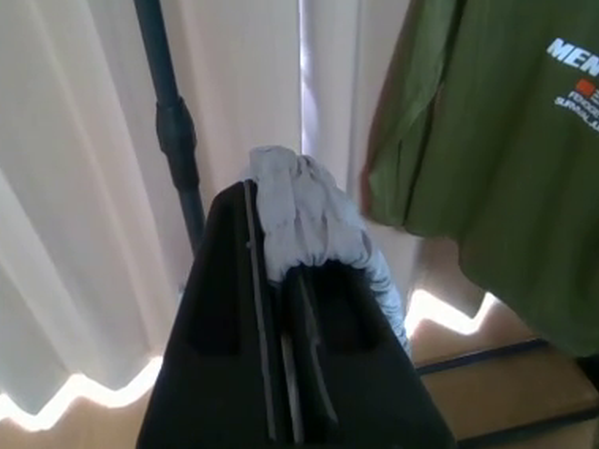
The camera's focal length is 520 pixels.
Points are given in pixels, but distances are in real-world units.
distance between point (101,445) and point (266,35) ... 88.7 cm
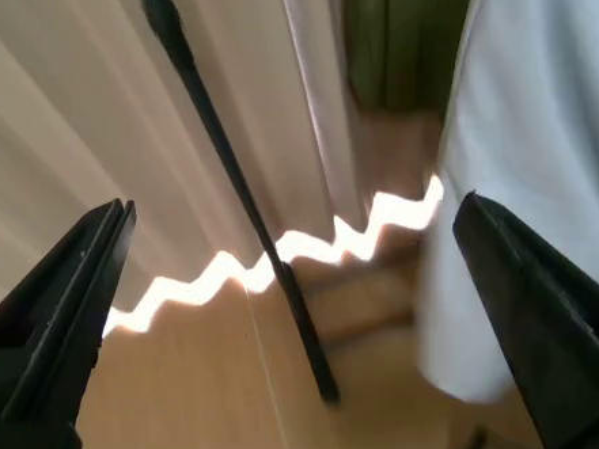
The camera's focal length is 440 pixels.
distance between point (385,316) and point (110,444) ... 73.4 cm
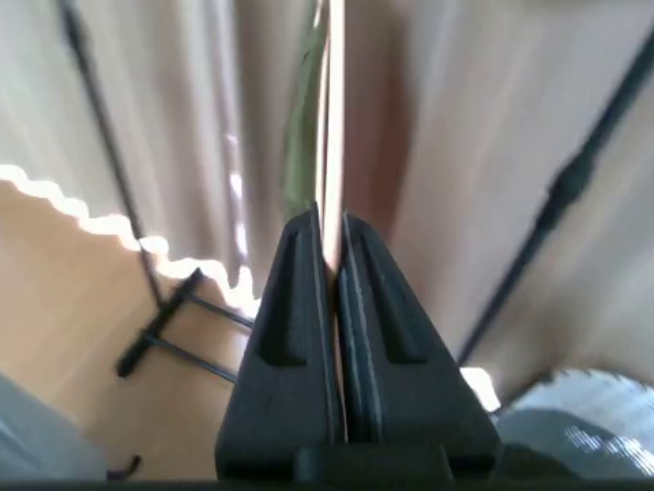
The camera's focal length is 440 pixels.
distance between point (650,359) and point (59,233) ... 150.5 cm
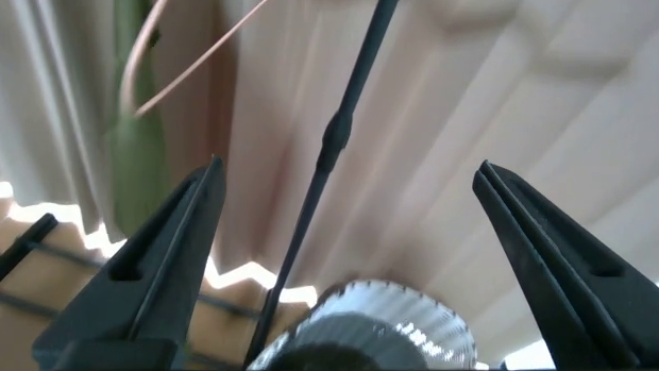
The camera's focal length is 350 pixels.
distance between point (614,145) and point (641,186) ... 10.0 cm
